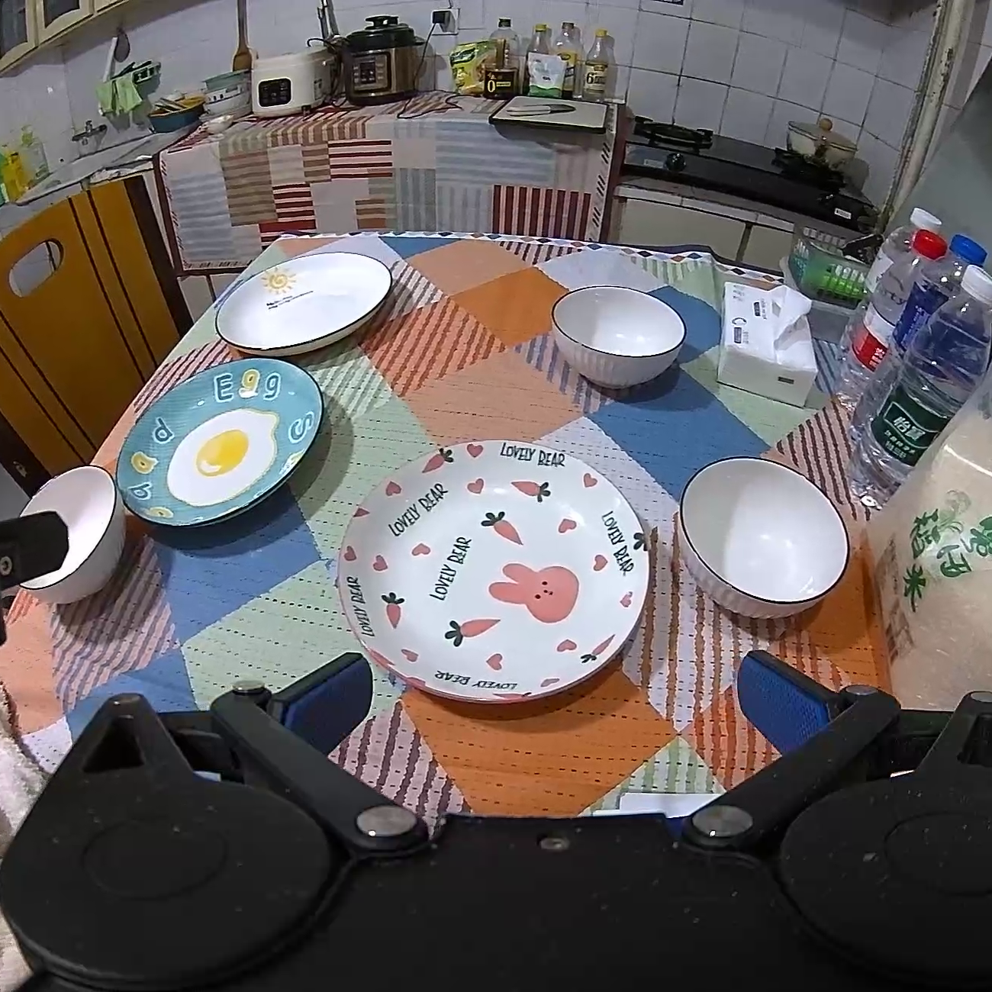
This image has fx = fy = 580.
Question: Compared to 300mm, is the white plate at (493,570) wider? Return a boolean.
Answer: False

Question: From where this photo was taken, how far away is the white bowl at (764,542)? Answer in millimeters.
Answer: 385mm.

